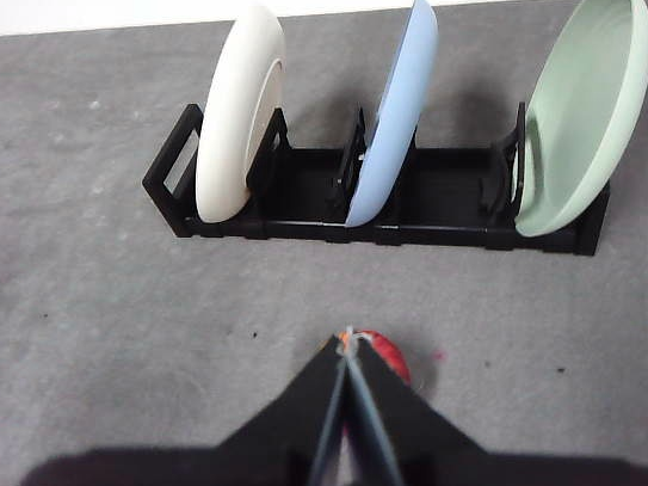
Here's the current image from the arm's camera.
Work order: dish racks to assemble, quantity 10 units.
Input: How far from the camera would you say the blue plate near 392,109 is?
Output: Around 0.369 m
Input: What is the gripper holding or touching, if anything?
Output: Possibly a small red object
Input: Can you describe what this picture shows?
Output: A dark gripper is over a grey surface near a small red object, with cream, blue and pale green dishes standing upright in a black rack behind it.
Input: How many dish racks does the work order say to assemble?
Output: The work order says to assemble 10 units.
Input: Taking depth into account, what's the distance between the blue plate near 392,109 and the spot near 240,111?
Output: Around 0.120 m
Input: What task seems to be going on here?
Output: The gripper seems to be picking up or positioning a small red object.
